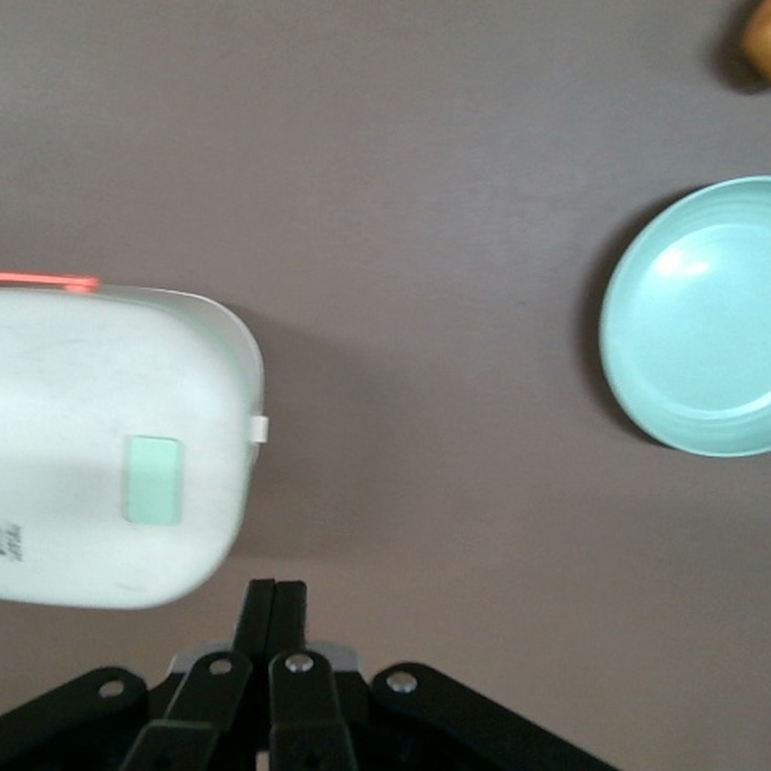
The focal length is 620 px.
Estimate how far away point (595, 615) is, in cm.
50.1
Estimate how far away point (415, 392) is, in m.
0.47
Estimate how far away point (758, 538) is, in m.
0.49
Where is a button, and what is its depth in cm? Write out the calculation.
Location: (156, 479)
Opposite edges: (151, 524), (154, 437)
Apparent size = √((154 - 151)² + (524 - 437)²) = 87 px
True size ≈ 4.3 cm
Depth = focal length · true size / apparent size = 620 · 4.3 / 87 = 30.6 cm
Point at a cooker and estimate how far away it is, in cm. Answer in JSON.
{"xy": [65, 442], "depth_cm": 28.6}
